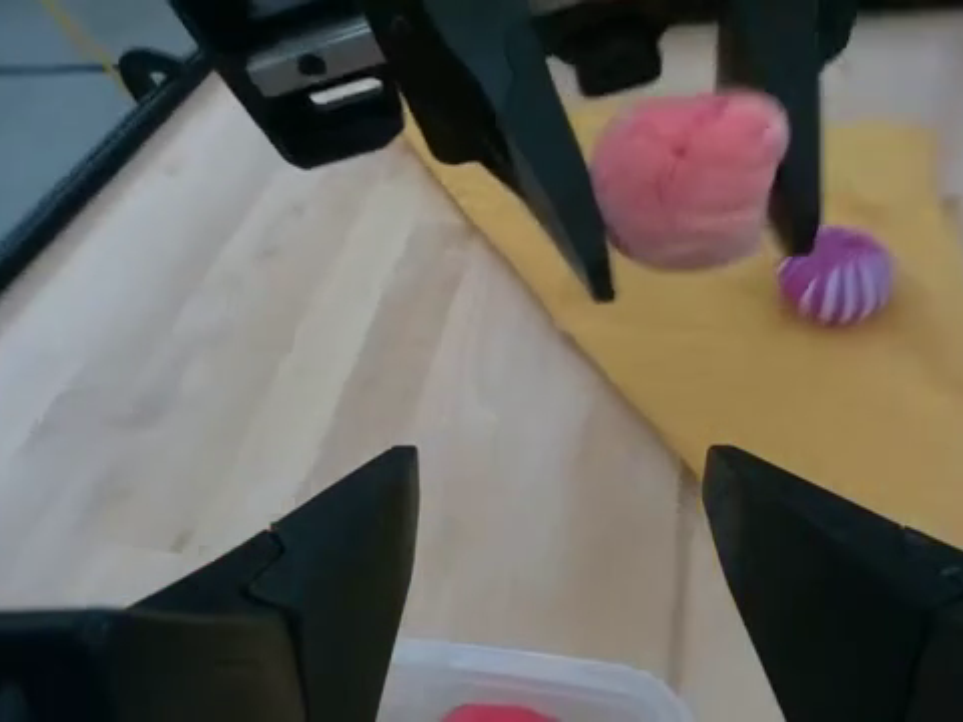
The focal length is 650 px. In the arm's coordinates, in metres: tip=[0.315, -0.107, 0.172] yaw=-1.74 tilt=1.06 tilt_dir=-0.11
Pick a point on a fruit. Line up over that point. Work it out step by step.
Fruit: at (689, 177)
Where the gripper would land: (580, 687)
Offset right in the image ≈ 0.020 m
Offset up in the image ≈ 0.021 m
Image right, in the arm's axes = (cos(yaw), sin(yaw)) = (cos(-1.74), sin(-1.74)) = (-0.168, -0.986)
Image up, in the arm's axes = (-sin(yaw), cos(yaw)) = (0.986, -0.168)
Move = offset right · image right + offset up · image up = 0.020 · (-0.168, -0.986) + 0.021 · (0.986, -0.168) = (0.017, -0.023) m
Goal = tip + move = (0.315, -0.107) + (0.017, -0.023) = (0.332, -0.130) m
Distance to move = √(0.017² + (-0.023)²) = 0.029 m
Lined up before moving (within 0.02 m)? 0.029 ≥ 0.02, so no
